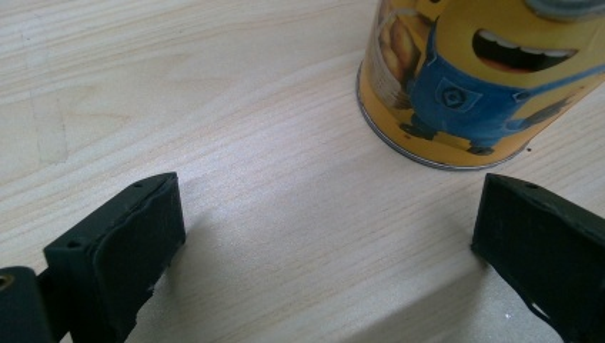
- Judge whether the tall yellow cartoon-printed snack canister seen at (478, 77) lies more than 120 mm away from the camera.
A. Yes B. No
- B
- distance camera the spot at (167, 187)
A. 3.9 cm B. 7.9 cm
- B
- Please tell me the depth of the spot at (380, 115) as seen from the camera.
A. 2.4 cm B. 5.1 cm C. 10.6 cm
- C
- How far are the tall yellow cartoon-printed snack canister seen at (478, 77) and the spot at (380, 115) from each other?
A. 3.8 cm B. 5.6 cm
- A
